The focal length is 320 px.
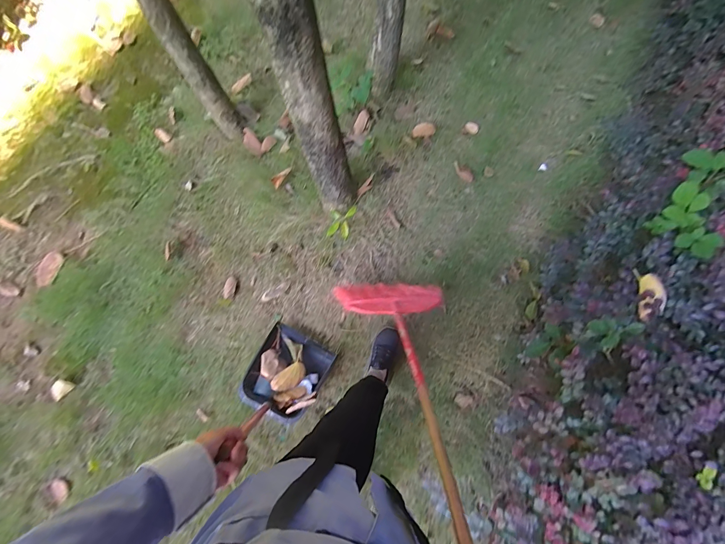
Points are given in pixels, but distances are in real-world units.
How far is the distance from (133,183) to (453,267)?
1365mm

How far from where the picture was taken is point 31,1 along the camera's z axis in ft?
5.599

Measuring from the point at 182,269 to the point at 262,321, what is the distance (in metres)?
0.380

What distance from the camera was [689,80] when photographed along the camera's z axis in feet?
4.061

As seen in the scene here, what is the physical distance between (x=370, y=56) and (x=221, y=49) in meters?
0.806

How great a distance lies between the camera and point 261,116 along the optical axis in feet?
4.611

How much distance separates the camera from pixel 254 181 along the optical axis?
1.266 meters

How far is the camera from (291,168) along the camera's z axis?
130.7 centimetres

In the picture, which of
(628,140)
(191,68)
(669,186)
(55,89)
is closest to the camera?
(669,186)

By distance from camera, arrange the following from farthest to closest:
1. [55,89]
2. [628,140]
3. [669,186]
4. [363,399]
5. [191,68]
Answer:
[55,89] → [628,140] → [191,68] → [669,186] → [363,399]

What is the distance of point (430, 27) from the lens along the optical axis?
5.567 feet

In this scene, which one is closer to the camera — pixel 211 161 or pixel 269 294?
pixel 269 294

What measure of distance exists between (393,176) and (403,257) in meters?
0.358

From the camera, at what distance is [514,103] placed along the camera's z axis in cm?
156.1

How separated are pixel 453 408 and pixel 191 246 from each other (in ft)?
3.855

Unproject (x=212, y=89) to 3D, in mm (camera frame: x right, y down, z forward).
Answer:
(-554, -675, 1201)

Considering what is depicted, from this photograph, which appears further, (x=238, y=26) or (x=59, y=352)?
(x=238, y=26)

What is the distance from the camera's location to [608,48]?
5.946 feet

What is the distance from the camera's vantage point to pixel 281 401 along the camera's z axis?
99.8cm

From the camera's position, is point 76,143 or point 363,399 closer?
point 363,399

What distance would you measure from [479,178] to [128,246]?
1.450 m

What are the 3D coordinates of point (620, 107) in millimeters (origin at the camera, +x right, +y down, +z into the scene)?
(1283, -817, 1612)

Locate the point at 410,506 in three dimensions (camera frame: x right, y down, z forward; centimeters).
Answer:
(16.0, 77.3, 106.9)
